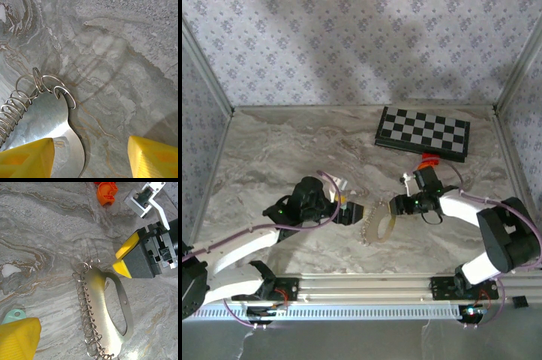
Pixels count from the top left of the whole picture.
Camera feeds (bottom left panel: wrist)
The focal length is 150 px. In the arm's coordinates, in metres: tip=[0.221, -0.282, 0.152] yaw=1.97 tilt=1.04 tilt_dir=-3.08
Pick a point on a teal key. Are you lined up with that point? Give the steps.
Teal key: pixel (13, 314)
Going straight down, the gripper lands at: (63, 338)
Error right in the image ≈ -0.066 m
Error up in the image ≈ 0.024 m
Image right, in the arm's axes = (cos(yaw), sin(yaw)) = (cos(1.97), sin(1.97)) = (-0.389, 0.921)
Image up, in the arm's axes = (-sin(yaw), cos(yaw)) = (-0.921, -0.389)
Move = error right × image right + error up × image up = -0.066 × (-0.389, 0.921) + 0.024 × (-0.921, -0.389) = (0.004, -0.070) m
New position = tip + move = (0.221, -0.282) + (0.004, -0.070) = (0.225, -0.352) m
Distance to move = √(0.004² + (-0.070)²) = 0.070 m
Lined up (within 0.02 m)? 0.070 ≥ 0.02, so no
